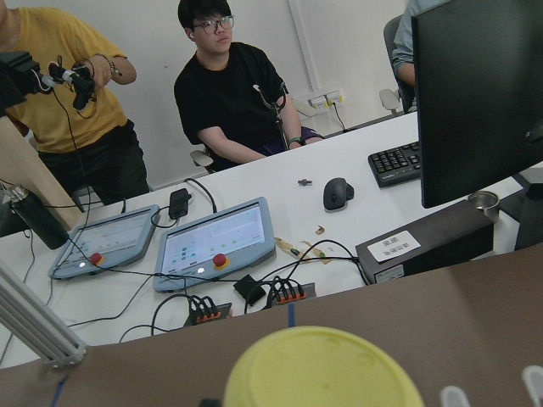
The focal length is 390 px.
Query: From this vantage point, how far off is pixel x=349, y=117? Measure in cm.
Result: 251.2
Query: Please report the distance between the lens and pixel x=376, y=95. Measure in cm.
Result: 244.6
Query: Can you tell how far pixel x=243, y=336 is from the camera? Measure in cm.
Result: 60.9
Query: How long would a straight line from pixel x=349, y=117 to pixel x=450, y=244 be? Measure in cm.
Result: 195.0
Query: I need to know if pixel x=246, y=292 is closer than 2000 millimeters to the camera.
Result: yes
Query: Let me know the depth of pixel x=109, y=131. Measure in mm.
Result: 1597
